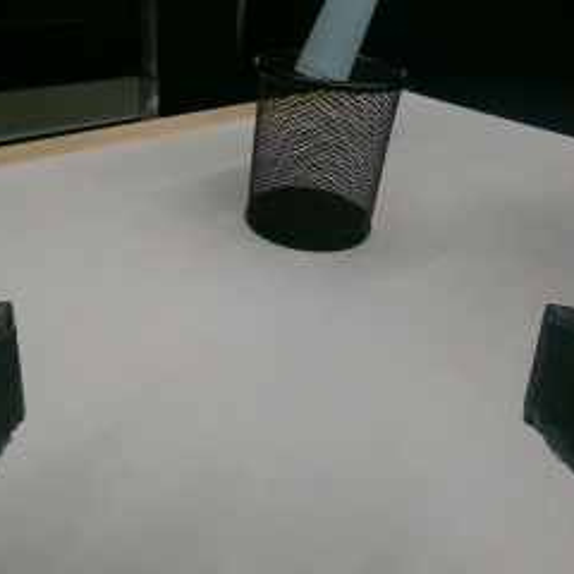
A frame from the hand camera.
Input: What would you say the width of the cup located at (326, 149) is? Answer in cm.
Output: I'd estimate 7.4 cm.
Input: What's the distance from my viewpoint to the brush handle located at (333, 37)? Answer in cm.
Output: About 27.5 cm from the camera.
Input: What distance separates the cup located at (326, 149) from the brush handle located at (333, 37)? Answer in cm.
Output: Estimated: 5.9 cm.
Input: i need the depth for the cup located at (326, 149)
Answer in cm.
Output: 28.2 cm from the camera.
